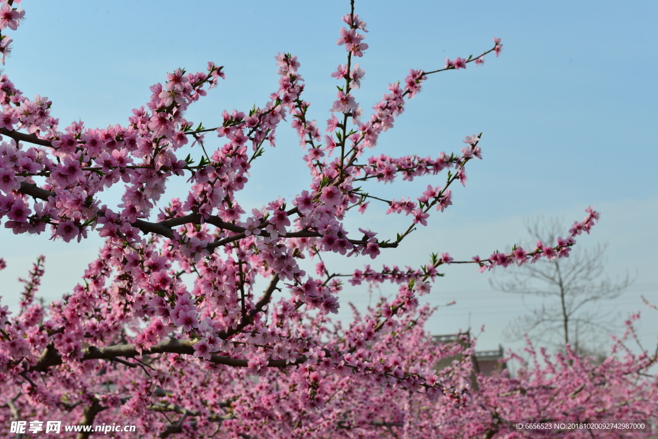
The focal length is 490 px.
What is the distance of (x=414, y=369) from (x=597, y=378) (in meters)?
11.5

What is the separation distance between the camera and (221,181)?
4.68m

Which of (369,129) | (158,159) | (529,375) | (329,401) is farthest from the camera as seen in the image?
(529,375)

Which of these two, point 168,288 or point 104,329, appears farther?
point 104,329

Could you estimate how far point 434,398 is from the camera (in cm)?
546

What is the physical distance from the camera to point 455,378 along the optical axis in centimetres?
1262

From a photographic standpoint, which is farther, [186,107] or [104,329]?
[104,329]

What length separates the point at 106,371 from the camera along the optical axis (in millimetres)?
12641

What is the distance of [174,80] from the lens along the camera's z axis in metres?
3.60

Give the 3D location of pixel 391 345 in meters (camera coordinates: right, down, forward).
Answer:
(1.10, 2.24, 8.68)

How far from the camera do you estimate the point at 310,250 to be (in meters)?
5.74

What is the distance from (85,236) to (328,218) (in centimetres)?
185

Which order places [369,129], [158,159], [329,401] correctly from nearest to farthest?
[158,159] < [369,129] < [329,401]

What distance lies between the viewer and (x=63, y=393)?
9.90 meters

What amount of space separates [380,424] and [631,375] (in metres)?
9.75

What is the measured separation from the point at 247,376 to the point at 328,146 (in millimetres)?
5982

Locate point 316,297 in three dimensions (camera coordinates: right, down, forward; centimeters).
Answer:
(-10, 61, 381)

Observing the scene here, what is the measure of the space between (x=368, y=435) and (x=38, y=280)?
6.29 meters

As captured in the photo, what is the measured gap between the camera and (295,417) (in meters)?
7.04

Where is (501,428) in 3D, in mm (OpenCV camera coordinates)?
(4364, 5282, 12328)

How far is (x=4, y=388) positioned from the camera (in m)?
8.23

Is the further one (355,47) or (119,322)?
(119,322)

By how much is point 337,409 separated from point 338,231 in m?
5.37
